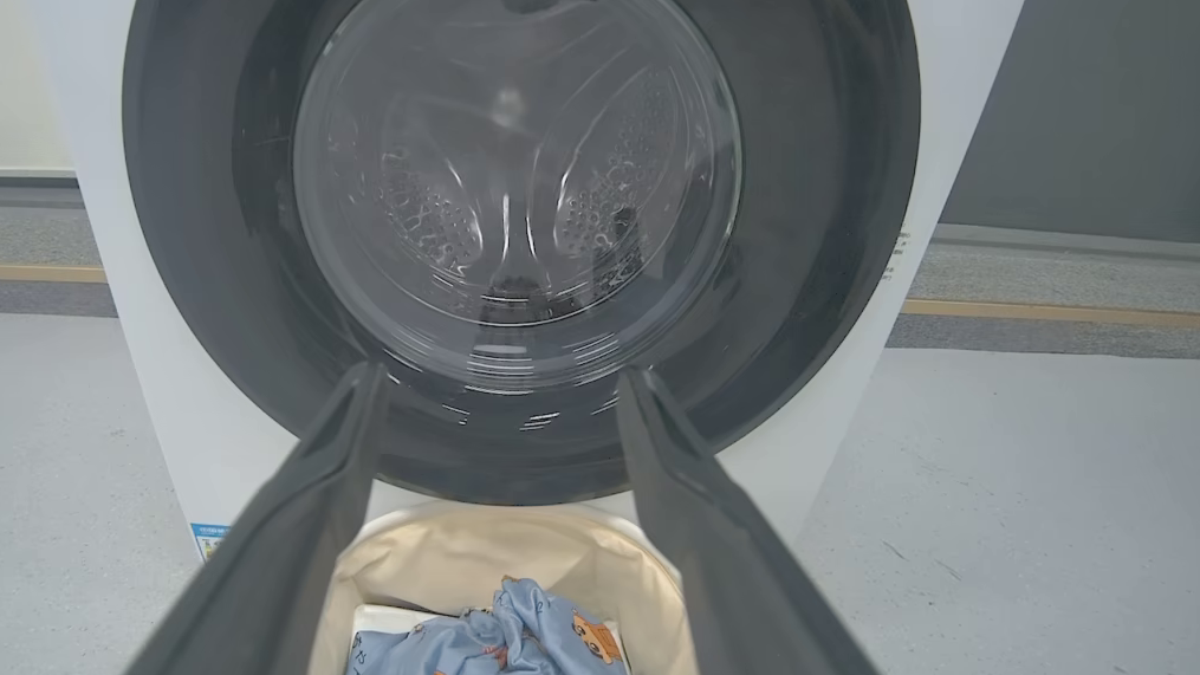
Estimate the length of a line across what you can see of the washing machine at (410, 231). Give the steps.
Real size ≈ 60.7 cm
Edges: (95, 231), (932, 231)
Apparent size = 932 − 95 = 837 px
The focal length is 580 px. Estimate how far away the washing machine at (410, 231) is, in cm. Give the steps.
Distance = focal length × real size ÷ apparent size = 580 × 60.7 ÷ 837 = 42.1 cm
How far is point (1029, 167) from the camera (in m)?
1.436
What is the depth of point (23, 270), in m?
1.141
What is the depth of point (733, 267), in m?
0.419
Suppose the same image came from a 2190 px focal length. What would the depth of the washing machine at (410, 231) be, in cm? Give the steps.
Distance = focal length × real size ÷ apparent size = 2190 × 60.7 ÷ 837 = 158.8 cm
